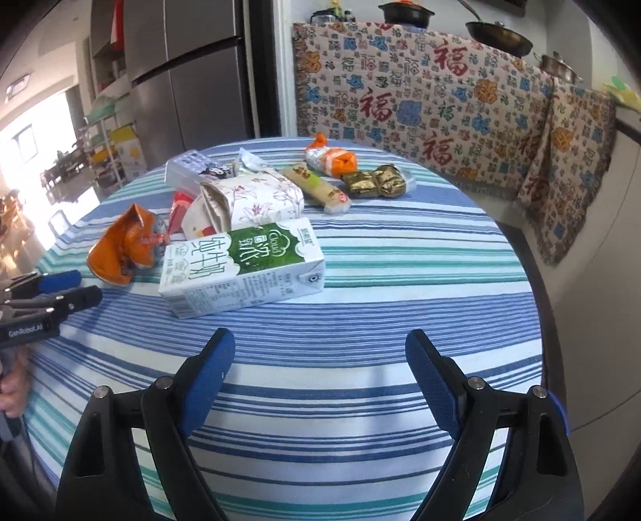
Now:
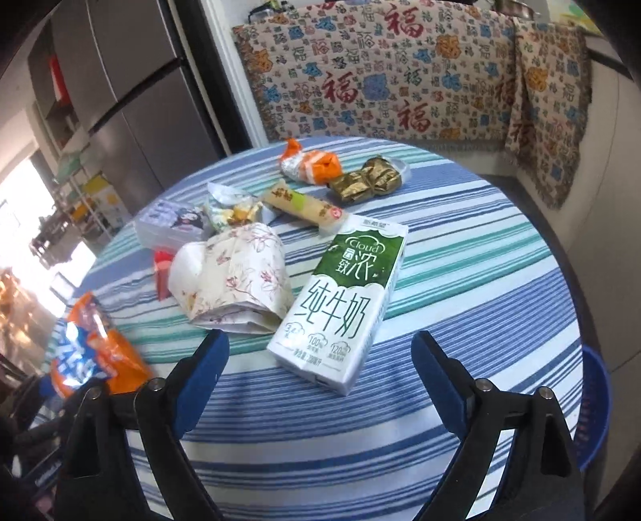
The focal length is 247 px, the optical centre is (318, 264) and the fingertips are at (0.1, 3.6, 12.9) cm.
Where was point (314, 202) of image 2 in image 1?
[327, 185]
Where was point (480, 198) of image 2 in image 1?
[473, 221]
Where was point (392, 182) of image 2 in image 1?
[396, 188]
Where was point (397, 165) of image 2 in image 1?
[405, 175]
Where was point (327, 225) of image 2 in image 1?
[332, 206]
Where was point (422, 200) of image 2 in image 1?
[420, 210]
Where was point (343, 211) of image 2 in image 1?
[348, 199]
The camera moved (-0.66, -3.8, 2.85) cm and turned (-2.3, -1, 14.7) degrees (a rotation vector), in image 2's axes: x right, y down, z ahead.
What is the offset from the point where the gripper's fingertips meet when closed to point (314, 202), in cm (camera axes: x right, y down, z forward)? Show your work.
Same point in image 1: (327, 185)
Lens distortion: too large to triangulate
Estimated depth ~ 22.4 cm
Right of the camera ~ -0.3 cm
Down from the camera ~ -5.8 cm
From the fingertips = (right, down, depth) - fingertips = (-0.3, -5.8, 22.4) - (0.1, 3.6, 12.9) = (-0.4, -9.4, 9.5) cm
Between the fingers? no
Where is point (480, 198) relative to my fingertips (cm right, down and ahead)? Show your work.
Same point in image 1: (473, 221)
Lens distortion: too large to triangulate
Estimated depth ~ 22.9 cm
Right of the camera ~ 18.4 cm
Down from the camera ~ -7.5 cm
From the fingertips = (right, down, depth) - fingertips = (18.4, -7.5, 22.9) - (0.1, 3.6, 12.9) = (18.3, -11.1, 10.0) cm
Between the fingers? no
